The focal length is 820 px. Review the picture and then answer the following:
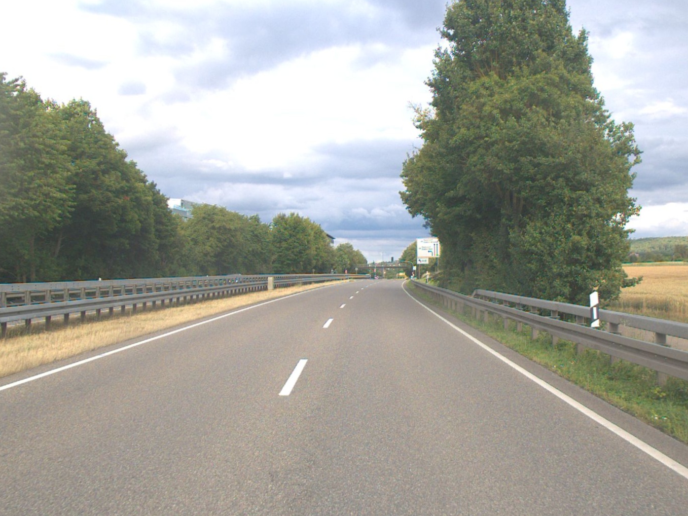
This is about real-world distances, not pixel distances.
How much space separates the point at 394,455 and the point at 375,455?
162 mm

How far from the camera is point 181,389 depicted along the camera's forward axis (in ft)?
34.2

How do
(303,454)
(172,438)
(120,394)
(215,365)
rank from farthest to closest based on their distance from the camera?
(215,365)
(120,394)
(172,438)
(303,454)

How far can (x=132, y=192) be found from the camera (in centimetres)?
5721

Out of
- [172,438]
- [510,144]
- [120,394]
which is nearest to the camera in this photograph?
[172,438]

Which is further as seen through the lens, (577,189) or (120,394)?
(577,189)

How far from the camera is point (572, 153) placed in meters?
24.5

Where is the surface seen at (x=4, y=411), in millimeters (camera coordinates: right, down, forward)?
(-3583, 1546, 8740)

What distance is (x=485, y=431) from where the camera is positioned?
7794mm

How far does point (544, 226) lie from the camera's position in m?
26.1

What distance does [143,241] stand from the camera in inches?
2587

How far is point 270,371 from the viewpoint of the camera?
12.3m

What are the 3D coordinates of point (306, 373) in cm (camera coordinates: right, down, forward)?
(-55, 162, 1205)

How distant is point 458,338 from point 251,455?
12.0 metres

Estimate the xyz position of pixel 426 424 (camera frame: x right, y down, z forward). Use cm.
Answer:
(83, 159, 816)

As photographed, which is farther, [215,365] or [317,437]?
[215,365]

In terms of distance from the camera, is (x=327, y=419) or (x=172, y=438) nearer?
(x=172, y=438)

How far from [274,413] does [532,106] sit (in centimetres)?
2236

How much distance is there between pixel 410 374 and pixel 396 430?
4.14 meters

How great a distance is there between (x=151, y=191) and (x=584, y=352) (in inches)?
2480

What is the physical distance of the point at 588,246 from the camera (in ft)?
84.5

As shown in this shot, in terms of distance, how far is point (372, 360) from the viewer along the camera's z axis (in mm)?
13769

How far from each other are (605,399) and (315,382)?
12.3ft
